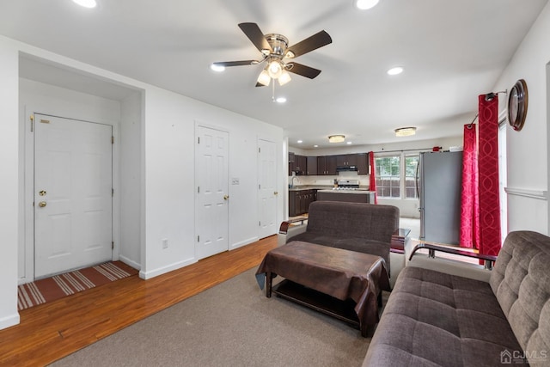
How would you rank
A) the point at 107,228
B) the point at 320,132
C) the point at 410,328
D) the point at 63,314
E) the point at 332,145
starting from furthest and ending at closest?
the point at 332,145
the point at 320,132
the point at 107,228
the point at 63,314
the point at 410,328

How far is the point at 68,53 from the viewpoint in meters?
2.16

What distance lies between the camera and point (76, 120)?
3.12 m

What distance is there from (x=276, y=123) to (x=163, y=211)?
113 inches

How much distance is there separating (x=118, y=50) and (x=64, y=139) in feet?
5.71

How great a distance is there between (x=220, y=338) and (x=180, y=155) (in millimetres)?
2336

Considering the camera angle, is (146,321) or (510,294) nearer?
(510,294)

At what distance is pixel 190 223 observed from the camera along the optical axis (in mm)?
3365

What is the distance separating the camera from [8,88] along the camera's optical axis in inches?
75.2

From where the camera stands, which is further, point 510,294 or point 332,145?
point 332,145

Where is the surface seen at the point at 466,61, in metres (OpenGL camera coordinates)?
(1.94, 1.24, -2.33)

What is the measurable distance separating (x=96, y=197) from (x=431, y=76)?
4657 mm

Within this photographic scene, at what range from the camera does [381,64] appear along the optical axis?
7.77 ft

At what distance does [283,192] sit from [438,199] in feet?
10.1

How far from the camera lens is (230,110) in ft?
13.0

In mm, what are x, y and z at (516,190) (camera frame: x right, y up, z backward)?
(2244, -64, -2141)

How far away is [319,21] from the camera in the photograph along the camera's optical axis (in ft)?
5.65

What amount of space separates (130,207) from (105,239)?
66 centimetres

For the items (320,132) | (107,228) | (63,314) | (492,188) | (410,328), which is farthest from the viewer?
(320,132)

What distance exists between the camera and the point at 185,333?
1.86 metres

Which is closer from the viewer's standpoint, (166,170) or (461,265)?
(461,265)

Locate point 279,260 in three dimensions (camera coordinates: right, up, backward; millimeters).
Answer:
(46, -748, -2223)

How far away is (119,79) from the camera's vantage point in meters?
2.63
